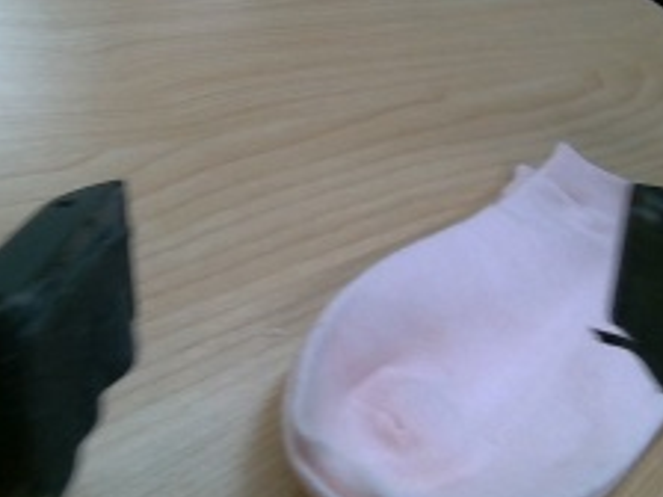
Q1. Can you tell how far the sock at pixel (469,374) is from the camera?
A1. 16.4 centimetres.

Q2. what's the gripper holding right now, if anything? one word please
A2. nothing

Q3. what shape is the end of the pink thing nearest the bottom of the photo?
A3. it's rounded.

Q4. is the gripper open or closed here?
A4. the gripper is open.

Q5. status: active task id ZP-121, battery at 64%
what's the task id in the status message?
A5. the task id is ZP-121.

